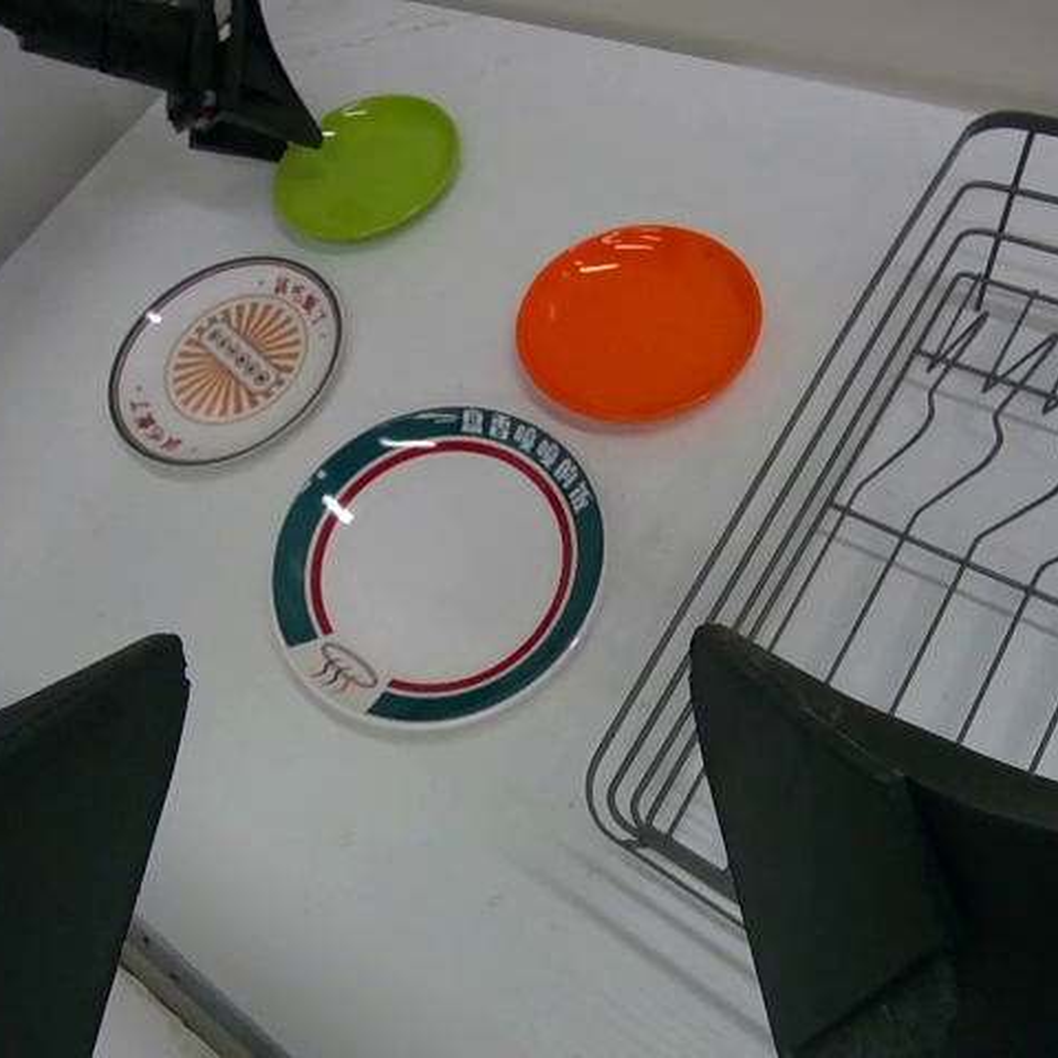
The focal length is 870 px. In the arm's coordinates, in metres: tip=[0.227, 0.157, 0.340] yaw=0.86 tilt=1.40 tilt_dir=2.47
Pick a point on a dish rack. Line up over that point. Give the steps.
Dish rack: at (944, 541)
Going straight down, the gripper lands at: (610, 893)
Gap right in the picture ≈ 0.189 m
Gap up in the picture ≈ 0.162 m
Picture right, in the arm's axes = (cos(yaw), sin(yaw)) = (cos(0.86), sin(0.86)) = (0.652, 0.758)
Picture up, in the arm's axes = (-sin(yaw), cos(yaw)) = (-0.758, 0.652)
Move = gap right × picture right + gap up × picture up = 0.189 × (0.652, 0.758) + 0.162 × (-0.758, 0.652) = (0.000, 0.249) m
New position = tip + move = (0.227, 0.157) + (0.000, 0.249) = (0.227, 0.406) m
Distance to move = √(0.000² + 0.249²) = 0.249 m
Lined up to begin with (within 0.02 m)? 0.249 ≥ 0.02, so no
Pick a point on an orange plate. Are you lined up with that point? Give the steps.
Orange plate: at (642, 320)
Going straight down, the gripper lands at: (610, 893)
Gap right in the picture ≈ 0.051 m
Gap up in the picture ≈ 0.334 m
Picture right, in the arm's axes = (cos(yaw), sin(yaw)) = (cos(0.86), sin(0.86)) = (0.652, 0.758)
Picture up, in the arm's axes = (-sin(yaw), cos(yaw)) = (-0.758, 0.652)
Move = gap right × picture right + gap up × picture up = 0.051 × (0.652, 0.758) + 0.334 × (-0.758, 0.652) = (-0.220, 0.256) m
New position = tip + move = (0.227, 0.157) + (-0.220, 0.256) = (0.007, 0.413) m
Distance to move = √((-0.220)² + 0.256²) = 0.338 m
Lined up (within 0.02 m)? 0.338 ≥ 0.02, so no
